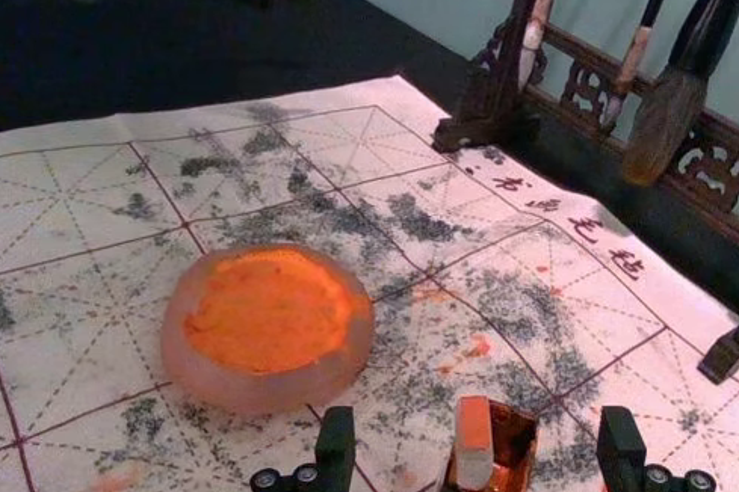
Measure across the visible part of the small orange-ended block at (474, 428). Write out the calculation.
Physical span ≈ 2.8 cm
Endpoints: (474, 396), (474, 489)
Span in the image = 489 - 396 = 93 px
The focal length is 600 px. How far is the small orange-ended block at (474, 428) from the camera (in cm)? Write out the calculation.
Depth = focal length · physical span / span in the image = 600 · 2.8 / 93 = 18.1 cm
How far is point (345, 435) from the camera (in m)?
0.15
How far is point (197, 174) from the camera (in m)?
0.38
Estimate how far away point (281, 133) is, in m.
0.44
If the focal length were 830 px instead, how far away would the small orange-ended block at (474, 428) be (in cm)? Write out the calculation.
Depth = focal length · physical span / span in the image = 830 · 2.8 / 93 = 25.0 cm
